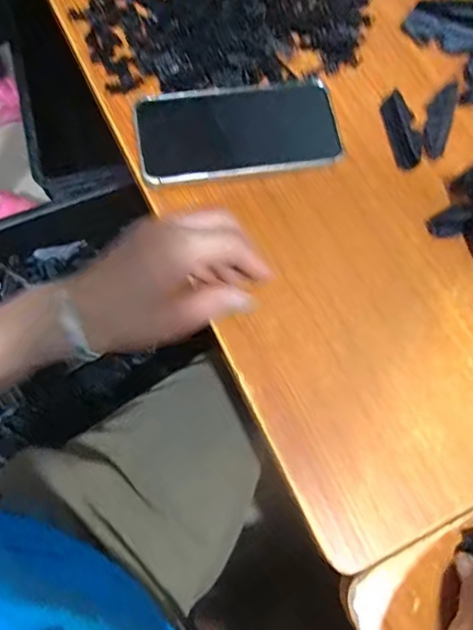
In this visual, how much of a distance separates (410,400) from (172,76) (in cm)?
33.9

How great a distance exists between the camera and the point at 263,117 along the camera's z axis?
1.403ft

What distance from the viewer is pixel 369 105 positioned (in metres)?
0.447

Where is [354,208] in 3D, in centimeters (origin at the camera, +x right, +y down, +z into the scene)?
(9.7, -8.8, 41.3)

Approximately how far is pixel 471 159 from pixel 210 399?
32.8 centimetres

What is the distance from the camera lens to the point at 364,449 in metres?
0.358

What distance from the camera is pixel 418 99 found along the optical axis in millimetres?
449

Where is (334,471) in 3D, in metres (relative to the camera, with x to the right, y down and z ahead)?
(0.069, 0.110, 0.353)

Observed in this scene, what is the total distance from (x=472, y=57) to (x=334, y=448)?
0.377m

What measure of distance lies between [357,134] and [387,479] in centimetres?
28.3

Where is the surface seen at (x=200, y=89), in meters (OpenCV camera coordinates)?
(-0.031, -0.193, 0.430)

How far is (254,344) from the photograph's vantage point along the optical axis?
37.4cm

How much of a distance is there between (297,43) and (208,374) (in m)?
0.328

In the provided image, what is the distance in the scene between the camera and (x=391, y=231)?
410 millimetres

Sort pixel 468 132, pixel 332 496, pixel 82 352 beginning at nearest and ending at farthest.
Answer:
pixel 82 352, pixel 332 496, pixel 468 132

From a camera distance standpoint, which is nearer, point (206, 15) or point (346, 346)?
point (346, 346)

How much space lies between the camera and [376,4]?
48.7 centimetres

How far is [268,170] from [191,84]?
0.348 feet

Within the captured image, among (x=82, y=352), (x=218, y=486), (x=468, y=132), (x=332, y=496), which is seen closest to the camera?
(x=82, y=352)

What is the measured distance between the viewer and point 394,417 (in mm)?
365

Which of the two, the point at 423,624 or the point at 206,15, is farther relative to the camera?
the point at 206,15

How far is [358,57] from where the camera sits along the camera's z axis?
0.465m
